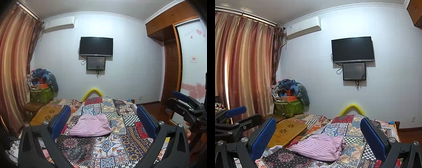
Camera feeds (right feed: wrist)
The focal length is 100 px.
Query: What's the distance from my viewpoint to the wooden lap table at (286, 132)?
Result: The depth is 0.87m.
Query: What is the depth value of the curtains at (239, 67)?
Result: The depth is 1.30m.
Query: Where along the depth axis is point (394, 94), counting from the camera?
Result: Approximately 1.36m.
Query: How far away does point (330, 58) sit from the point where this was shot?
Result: About 1.84m.
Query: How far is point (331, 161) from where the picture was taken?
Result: Close to 0.40m.
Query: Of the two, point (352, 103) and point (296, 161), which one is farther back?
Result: Farther: point (352, 103)
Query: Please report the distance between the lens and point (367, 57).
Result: Approximately 1.48m.
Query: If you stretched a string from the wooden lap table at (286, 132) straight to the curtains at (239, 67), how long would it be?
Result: Estimated: 1.36m.
